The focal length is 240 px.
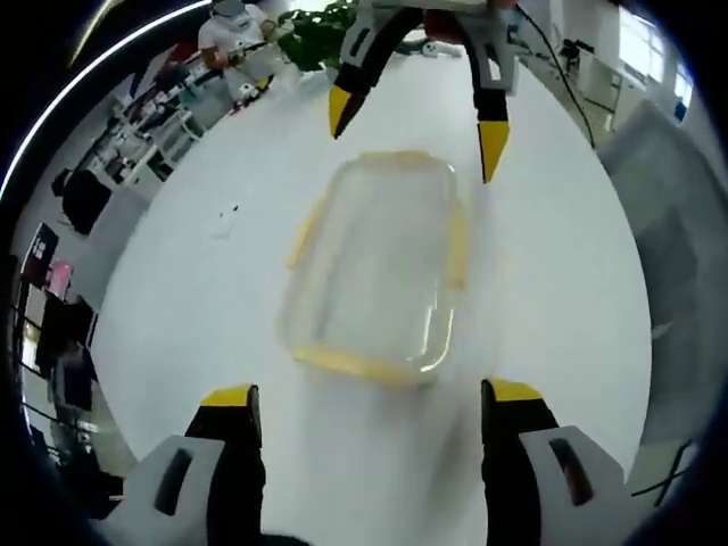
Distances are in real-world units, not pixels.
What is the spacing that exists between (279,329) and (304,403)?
0.079m

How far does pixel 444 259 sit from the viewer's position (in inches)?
8.75

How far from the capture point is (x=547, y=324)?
17.0 centimetres

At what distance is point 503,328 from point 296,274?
212mm

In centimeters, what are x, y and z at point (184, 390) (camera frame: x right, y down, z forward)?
(-24.1, 15.0, 21.8)

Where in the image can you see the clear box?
(373,267)

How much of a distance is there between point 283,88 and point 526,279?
0.970 metres

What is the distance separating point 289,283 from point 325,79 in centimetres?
73.4

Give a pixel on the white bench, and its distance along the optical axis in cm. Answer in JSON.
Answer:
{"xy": [546, 284], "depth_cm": 18.5}

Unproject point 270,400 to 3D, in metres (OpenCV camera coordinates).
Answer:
(-0.096, 0.121, 0.196)

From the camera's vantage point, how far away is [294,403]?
0.191m

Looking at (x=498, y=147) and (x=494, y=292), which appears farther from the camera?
(x=494, y=292)

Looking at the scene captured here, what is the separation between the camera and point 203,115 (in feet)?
5.821

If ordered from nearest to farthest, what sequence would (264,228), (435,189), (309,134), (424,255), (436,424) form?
(436,424), (424,255), (435,189), (264,228), (309,134)

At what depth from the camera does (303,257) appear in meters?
0.262

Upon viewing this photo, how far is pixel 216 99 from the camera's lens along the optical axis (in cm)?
182.2

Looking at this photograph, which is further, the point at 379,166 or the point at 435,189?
the point at 379,166

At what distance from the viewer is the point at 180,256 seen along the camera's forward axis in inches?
13.34

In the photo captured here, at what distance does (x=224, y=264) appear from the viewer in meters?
0.292
